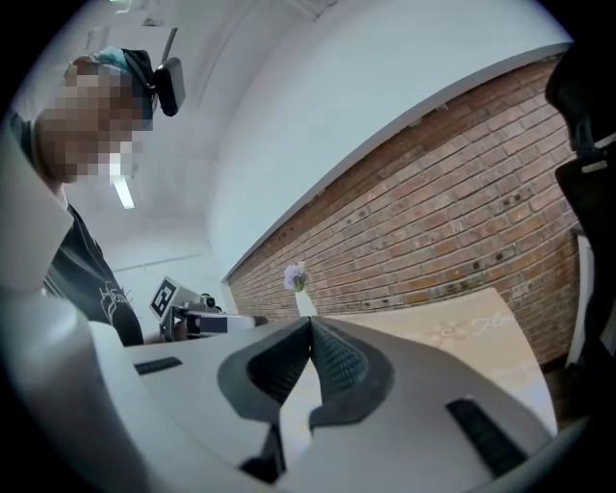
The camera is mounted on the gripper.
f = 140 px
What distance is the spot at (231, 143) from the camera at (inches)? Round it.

57 inches

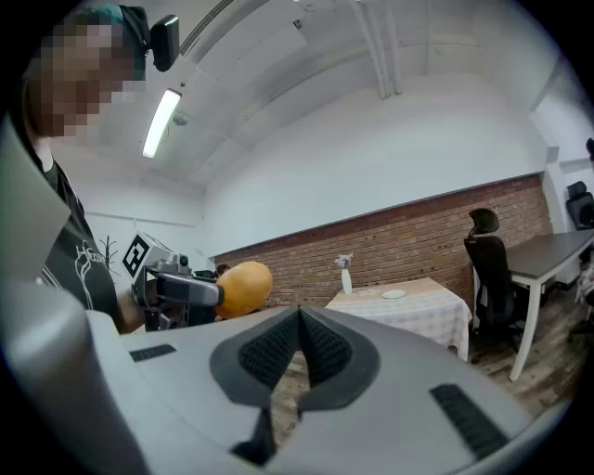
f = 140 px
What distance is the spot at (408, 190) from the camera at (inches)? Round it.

42 inches

